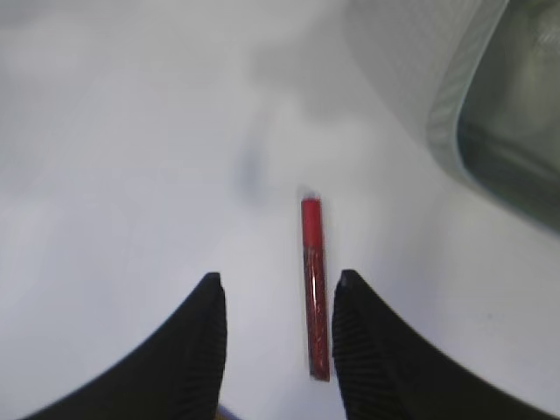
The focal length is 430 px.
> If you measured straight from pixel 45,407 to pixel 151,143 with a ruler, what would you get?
About 213 mm
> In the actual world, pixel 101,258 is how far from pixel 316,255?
About 153 mm
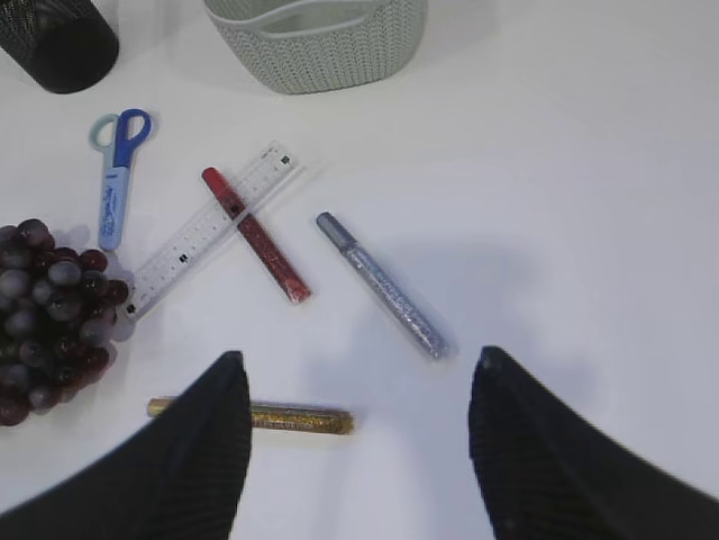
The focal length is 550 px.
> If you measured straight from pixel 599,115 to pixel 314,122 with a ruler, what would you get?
About 207 mm
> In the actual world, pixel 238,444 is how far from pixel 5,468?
About 340 mm
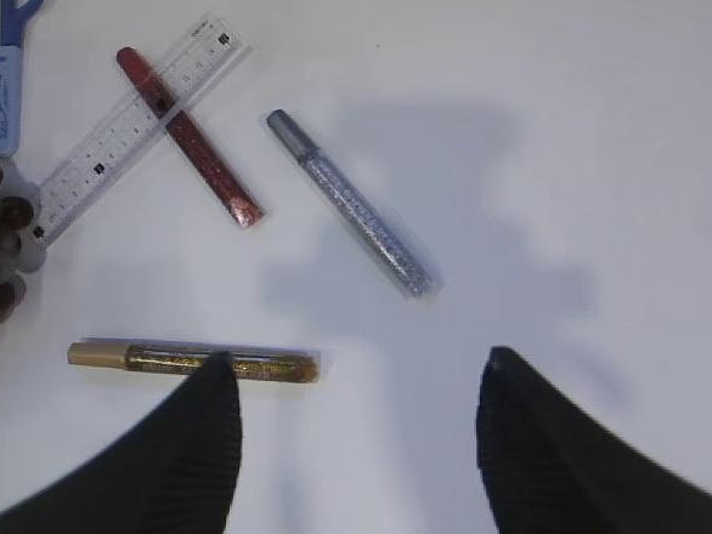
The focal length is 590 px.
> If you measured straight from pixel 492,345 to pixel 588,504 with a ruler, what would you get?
About 237 mm
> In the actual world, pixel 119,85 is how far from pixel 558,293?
About 273 mm
